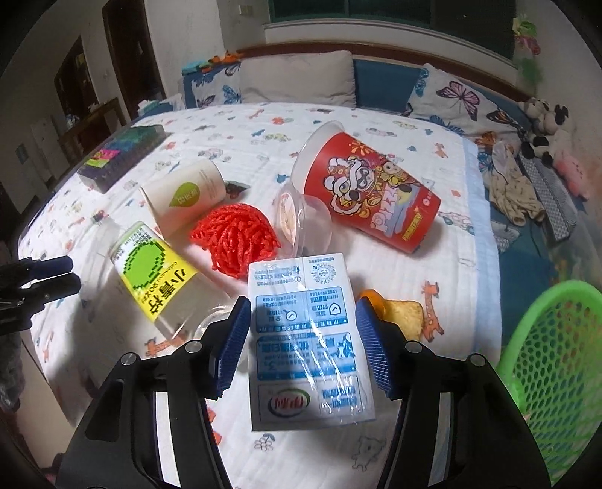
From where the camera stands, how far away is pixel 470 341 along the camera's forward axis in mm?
136

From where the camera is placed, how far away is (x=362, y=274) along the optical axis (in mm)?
186

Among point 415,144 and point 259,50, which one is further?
point 259,50

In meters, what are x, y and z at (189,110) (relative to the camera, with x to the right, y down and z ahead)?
(-0.347, -0.403, 0.562)

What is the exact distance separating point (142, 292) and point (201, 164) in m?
0.14

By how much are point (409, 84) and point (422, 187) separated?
1.04 meters

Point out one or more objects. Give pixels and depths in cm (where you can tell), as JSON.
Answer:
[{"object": "milk carton", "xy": [307, 339], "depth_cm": 11.8}, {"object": "red plastic mesh net", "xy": [235, 235]}]

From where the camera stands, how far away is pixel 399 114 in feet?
3.06

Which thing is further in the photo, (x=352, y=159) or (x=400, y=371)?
(x=352, y=159)

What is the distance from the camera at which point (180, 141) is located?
404 mm

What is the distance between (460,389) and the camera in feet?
0.17

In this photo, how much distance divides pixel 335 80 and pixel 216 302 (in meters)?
1.09

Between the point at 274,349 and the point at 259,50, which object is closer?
the point at 274,349

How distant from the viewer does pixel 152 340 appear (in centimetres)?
15.6

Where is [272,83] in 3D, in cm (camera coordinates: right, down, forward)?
(-14.6, -77.8, 93.7)

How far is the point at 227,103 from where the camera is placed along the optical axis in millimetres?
1110

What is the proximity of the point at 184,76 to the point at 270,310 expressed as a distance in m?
1.84

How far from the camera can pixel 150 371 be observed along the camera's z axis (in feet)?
0.20
